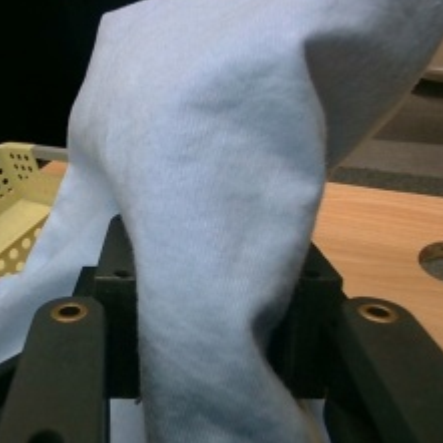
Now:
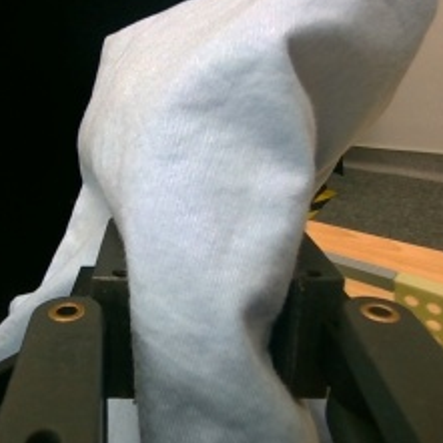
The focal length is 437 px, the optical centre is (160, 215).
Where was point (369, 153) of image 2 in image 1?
hidden
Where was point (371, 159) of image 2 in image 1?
hidden
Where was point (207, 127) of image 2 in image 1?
moved
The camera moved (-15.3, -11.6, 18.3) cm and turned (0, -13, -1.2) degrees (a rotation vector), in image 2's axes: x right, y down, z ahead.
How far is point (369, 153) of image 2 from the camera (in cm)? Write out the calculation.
Match in image 1: hidden, so can't triangulate
Depth by eye ≈ 160.7 cm
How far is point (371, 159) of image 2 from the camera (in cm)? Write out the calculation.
Match in image 1: hidden, so can't triangulate
Depth by eye ≈ 161.6 cm
